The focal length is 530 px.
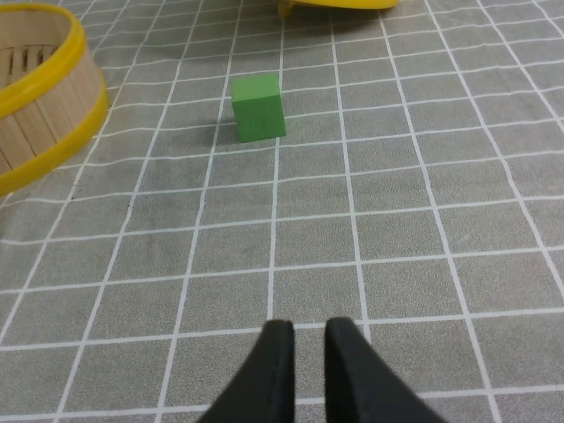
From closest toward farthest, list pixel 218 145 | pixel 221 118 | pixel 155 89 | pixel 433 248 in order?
pixel 433 248
pixel 218 145
pixel 221 118
pixel 155 89

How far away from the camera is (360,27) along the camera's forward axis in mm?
506

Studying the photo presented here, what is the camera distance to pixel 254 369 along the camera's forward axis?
92 millimetres

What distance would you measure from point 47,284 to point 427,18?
0.40 meters

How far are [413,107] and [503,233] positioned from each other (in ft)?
0.46

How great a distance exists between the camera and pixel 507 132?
1.172 ft

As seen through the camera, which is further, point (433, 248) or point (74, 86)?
point (74, 86)

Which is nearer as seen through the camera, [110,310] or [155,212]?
[110,310]

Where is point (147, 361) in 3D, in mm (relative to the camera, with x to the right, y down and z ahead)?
(-66, 74, 261)

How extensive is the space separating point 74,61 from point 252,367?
37.4 centimetres

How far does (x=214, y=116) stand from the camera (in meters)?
0.43

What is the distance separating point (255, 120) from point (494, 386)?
0.771ft

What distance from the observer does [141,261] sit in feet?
1.03

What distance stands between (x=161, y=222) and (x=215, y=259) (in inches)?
2.11

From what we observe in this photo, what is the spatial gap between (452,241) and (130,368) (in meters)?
0.18

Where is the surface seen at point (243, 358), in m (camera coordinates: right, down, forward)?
(-0.018, 0.071, 0.254)

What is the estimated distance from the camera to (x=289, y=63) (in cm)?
47.5

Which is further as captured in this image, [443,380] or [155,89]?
[155,89]

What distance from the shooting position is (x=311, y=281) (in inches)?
11.18

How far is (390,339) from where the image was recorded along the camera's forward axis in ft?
0.82

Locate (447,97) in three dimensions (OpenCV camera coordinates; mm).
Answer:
(123, -85, 398)

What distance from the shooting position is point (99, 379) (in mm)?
257

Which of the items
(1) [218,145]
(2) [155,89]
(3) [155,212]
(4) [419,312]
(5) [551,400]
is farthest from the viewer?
(2) [155,89]
